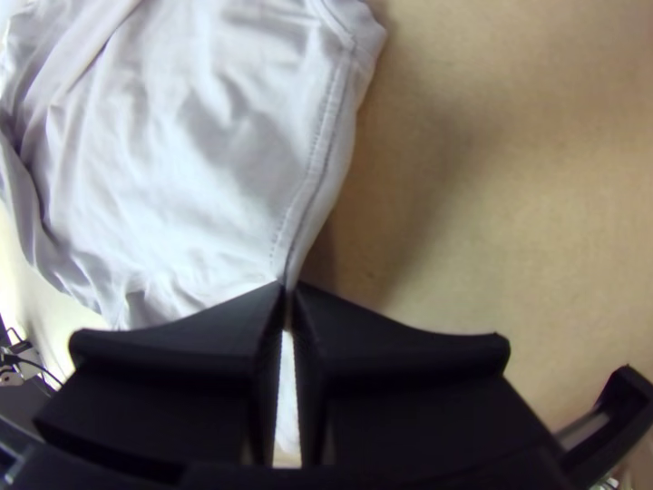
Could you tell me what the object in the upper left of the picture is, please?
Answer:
A pale, wrinkled cloth garment
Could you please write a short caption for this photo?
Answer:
Robot gripper grasping pale fabric
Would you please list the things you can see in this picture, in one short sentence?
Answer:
A black gripper, a piece of pale grey or white fabric, a tan surface and some dark cables at the left edge are in view.
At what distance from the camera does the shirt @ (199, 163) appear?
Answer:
15.8 cm
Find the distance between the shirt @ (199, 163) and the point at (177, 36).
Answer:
8.8 cm
